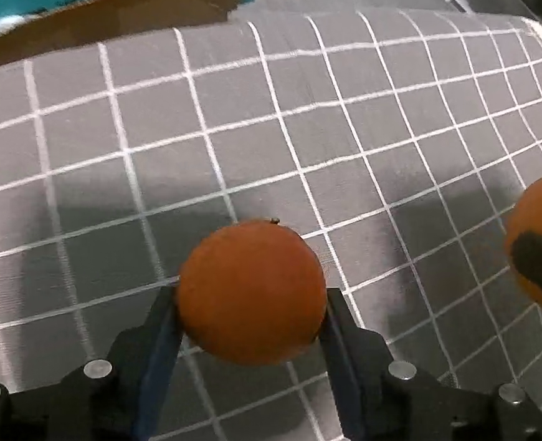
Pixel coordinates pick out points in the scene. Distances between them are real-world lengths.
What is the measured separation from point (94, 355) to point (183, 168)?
0.317 ft

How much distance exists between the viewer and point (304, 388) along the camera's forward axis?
6.42 inches

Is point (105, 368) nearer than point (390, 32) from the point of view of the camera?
Yes

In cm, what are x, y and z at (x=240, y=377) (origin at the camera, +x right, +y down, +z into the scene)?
(-1.3, 6.9, 15.9)

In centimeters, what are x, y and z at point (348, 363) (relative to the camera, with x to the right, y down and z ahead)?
(1.8, 3.2, 8.0)

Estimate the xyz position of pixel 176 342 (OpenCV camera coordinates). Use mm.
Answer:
(-26, 34, 100)

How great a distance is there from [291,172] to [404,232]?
0.070 metres

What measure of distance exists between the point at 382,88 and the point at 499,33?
148 millimetres

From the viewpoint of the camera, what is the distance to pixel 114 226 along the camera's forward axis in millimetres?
165

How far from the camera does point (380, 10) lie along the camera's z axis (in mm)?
228

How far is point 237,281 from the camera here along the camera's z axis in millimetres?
96

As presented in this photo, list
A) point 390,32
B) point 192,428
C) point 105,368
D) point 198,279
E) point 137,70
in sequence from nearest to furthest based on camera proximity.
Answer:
point 105,368
point 198,279
point 192,428
point 137,70
point 390,32

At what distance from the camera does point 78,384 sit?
66 mm

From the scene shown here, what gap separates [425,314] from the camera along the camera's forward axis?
18.8cm

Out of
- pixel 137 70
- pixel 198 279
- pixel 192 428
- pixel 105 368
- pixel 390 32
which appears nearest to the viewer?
pixel 105 368

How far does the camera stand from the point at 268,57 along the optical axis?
196 millimetres

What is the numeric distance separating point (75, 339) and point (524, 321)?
25.0 centimetres

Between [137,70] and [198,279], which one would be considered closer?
[198,279]

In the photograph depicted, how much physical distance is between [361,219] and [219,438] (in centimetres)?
12.8

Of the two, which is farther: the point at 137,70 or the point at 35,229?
the point at 137,70

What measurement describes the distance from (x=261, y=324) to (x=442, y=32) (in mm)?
250

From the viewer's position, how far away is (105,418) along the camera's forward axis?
6.2 centimetres

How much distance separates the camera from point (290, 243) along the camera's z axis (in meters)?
0.105
